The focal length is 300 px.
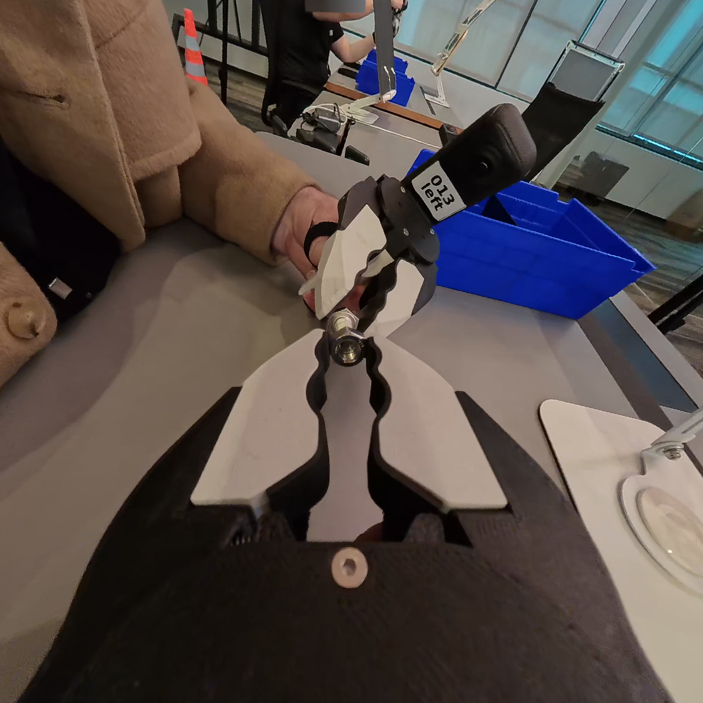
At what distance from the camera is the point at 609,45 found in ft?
11.74

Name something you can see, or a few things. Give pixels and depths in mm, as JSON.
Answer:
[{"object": "nut", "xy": [347, 350], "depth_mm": 136}, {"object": "white board", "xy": [598, 443], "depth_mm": 293}]

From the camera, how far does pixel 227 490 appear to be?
0.07 m

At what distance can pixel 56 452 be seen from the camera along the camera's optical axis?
0.17 meters

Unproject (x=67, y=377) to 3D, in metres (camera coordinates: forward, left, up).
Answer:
(0.203, 0.191, -0.017)

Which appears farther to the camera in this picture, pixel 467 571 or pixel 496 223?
pixel 496 223

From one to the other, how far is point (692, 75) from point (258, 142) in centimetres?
622.0

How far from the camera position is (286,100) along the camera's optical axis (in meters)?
1.89

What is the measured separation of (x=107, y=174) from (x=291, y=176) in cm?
14.9

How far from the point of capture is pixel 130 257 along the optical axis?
292mm

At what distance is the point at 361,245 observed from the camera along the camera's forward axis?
188mm

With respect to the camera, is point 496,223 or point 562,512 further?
point 496,223

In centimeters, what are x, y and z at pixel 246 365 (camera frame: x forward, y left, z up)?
(24.9, 8.7, -1.1)

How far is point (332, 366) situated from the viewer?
273 mm

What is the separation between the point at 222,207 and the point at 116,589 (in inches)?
12.60

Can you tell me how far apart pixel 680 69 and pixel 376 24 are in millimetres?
5062

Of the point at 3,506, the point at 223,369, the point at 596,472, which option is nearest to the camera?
the point at 3,506

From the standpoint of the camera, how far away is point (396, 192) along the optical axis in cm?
23.0
